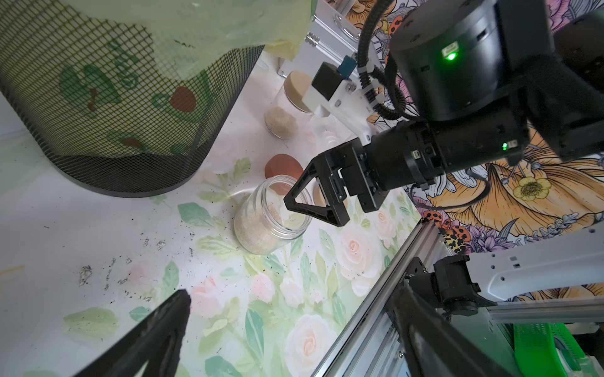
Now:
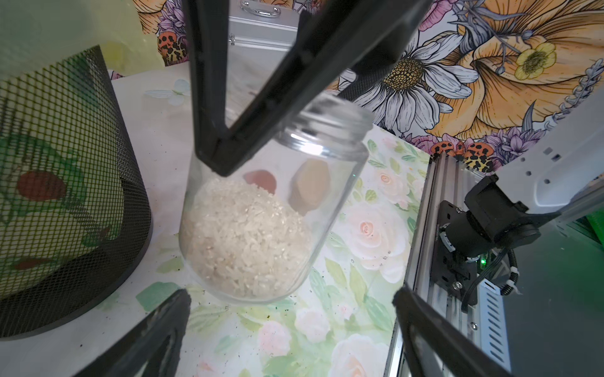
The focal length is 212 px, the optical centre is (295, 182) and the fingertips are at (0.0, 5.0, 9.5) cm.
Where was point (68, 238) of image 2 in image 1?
[166, 139]
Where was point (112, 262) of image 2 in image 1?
[174, 171]
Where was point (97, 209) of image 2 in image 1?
[197, 131]
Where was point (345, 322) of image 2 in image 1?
[314, 304]
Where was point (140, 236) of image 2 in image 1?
[197, 163]
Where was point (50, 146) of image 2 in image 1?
[207, 80]
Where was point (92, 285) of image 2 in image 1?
[154, 181]
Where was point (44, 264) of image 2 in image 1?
[137, 148]
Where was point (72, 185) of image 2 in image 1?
[197, 109]
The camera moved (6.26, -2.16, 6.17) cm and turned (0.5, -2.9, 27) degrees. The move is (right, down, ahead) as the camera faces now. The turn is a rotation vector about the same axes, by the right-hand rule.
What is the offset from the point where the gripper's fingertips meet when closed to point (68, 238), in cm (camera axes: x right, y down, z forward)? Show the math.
In image 1: (166, 139)
Lens distortion: small
Without the rotation = (166, 139) rotated by (-0.5, 2.9, -27) degrees = (175, 201)
Disparity in x = 175 - 68 = 107 px
Pixels from centre = 175 - 295 = -120 px
Depth = (focal length * move right - pixels from centre * move ahead) / disparity = (212 * 6.26 - (-120) * 6.17) / 107 = (1327.12 - (-740.4)) / 107 = 2067.52 / 107 = 19.3 cm
Right of the camera ≈ -20.7 cm
Down from the camera ≈ 4.8 cm
From the fingertips = (right, down, depth) - fingertips = (-20.7, 4.8, 19.3) - (0.0, 5.0, 9.5) = (-20.7, -0.2, 9.8) cm
Between the fingers? no
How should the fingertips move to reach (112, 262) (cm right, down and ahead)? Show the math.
In image 1: (174, 171)
Lens distortion: small
Without the rotation = (174, 171) rotated by (-0.5, 2.9, -27) degrees = (196, 225)
Disparity in x = 196 - 112 = 84 px
Pixels from centre = 196 - 295 = -99 px
Depth = (focal length * move right - pixels from centre * move ahead) / disparity = (212 * 6.26 - (-99) * 6.17) / 84 = (1327.12 - (-610.83)) / 84 = 1937.95 / 84 = 23.1 cm
Right of the camera ≈ -20.0 cm
Down from the camera ≈ 8.2 cm
From the fingertips = (right, down, depth) - fingertips = (-20.0, 8.2, 23.1) - (0.0, 5.0, 9.5) = (-20.0, 3.2, 13.6) cm
Between the fingers? no
